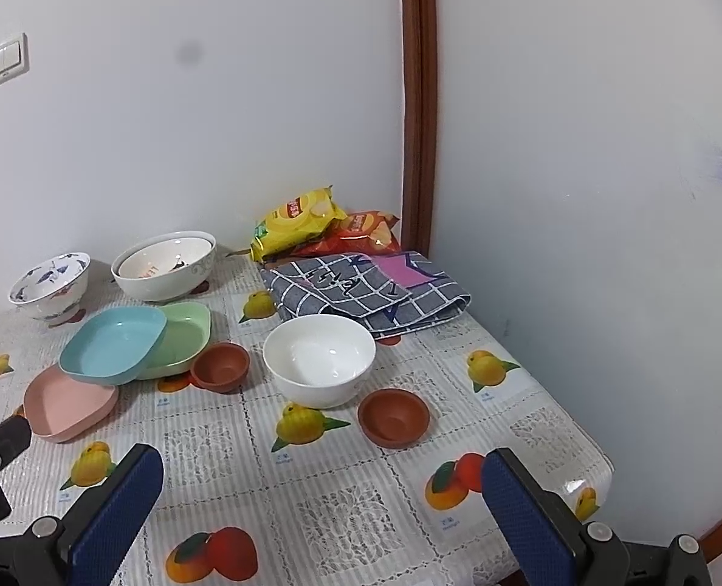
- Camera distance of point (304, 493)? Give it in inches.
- 12.0in.
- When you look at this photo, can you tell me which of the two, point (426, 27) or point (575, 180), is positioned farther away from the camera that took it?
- Point (426, 27).
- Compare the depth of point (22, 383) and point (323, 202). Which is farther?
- Point (323, 202).
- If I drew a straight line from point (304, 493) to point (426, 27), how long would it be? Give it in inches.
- 32.8in.
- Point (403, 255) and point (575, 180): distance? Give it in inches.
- 12.4in.
